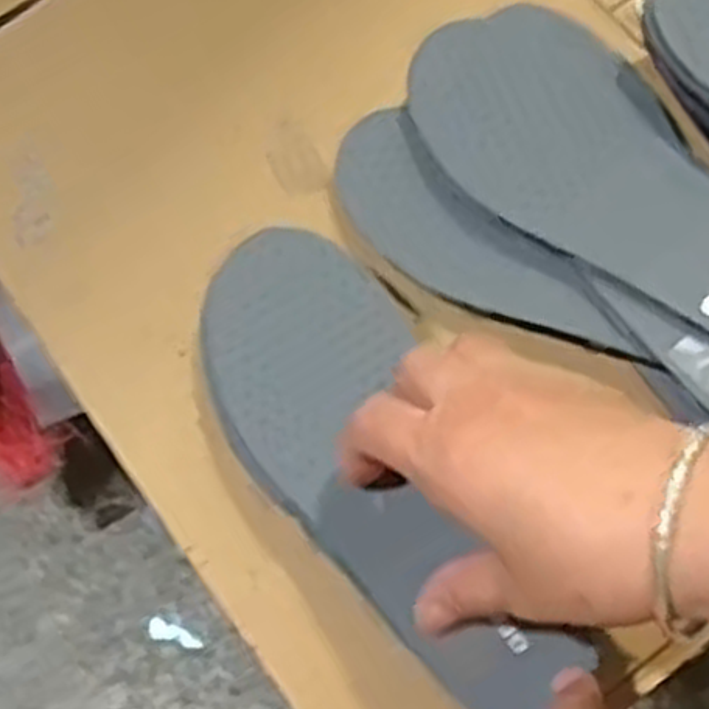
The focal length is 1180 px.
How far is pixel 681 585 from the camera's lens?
0.30 metres

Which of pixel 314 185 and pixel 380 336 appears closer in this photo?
pixel 380 336

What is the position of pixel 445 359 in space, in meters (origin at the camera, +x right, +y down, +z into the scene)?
(0.030, 0.002, 0.382)

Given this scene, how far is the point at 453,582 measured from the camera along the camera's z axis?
37.7 cm

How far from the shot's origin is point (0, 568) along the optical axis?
3.438 feet

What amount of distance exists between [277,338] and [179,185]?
100 mm

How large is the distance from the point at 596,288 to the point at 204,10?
22.0 cm

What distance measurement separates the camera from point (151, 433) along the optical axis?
45.1 cm

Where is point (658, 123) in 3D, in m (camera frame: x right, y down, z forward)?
(0.118, -0.090, 0.454)

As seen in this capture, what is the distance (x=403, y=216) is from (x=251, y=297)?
7.1 centimetres

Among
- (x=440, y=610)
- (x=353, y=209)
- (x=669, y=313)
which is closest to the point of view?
(x=440, y=610)

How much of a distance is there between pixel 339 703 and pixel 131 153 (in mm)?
243

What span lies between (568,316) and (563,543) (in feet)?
0.44

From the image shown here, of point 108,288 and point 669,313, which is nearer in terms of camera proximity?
point 669,313

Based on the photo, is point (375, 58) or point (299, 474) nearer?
point (299, 474)

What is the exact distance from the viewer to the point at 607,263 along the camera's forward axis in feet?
1.42

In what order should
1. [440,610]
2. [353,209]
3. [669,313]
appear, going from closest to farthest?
1. [440,610]
2. [669,313]
3. [353,209]

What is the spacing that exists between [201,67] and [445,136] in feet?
0.40

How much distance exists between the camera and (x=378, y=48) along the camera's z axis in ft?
1.63

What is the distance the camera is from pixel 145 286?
1.557 feet

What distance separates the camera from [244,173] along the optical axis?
19.24 inches

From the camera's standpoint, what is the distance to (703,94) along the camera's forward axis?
42.9cm

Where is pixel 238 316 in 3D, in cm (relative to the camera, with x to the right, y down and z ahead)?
(-4.2, -1.4, 43.5)
